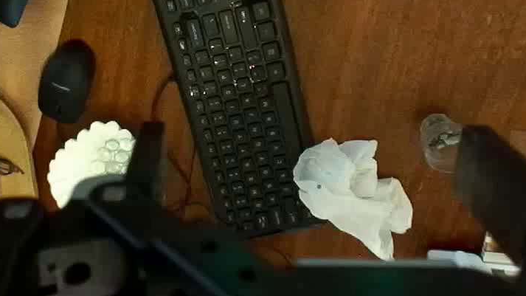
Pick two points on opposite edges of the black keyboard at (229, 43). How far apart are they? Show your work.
True size ≈ 13.4 cm
Opposite edges: (171, 58), (287, 30)
Apparent size = √((287 - 171)² + (58 - 30)²) = 119 px
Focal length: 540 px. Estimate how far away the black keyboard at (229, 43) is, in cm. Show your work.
Distance from the camera = focal length · true size / apparent size = 540 · 13.4 / 119 = 60.8 cm
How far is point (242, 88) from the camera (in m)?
0.614
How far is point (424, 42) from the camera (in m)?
0.582
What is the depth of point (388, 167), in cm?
63.8
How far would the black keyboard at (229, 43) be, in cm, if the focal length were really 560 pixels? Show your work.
Distance from the camera = focal length · true size / apparent size = 560 · 13.4 / 119 = 63.1 cm
